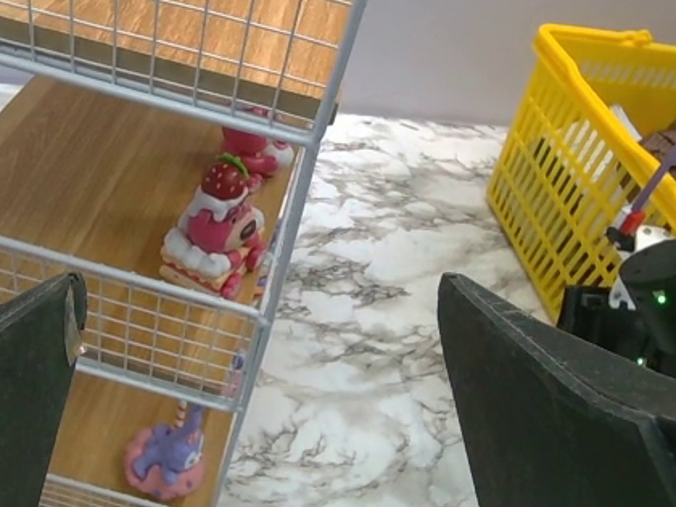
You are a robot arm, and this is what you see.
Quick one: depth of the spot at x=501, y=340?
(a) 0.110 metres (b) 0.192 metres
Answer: a
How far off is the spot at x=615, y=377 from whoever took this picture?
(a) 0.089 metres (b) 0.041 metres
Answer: a
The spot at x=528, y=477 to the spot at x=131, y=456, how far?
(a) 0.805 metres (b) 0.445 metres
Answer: b
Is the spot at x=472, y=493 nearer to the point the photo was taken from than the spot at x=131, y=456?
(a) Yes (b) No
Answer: b
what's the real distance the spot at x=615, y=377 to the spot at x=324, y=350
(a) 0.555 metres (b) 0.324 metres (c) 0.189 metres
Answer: a
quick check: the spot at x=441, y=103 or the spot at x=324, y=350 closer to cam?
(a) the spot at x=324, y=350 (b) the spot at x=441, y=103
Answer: a
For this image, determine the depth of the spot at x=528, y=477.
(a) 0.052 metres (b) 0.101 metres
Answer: b
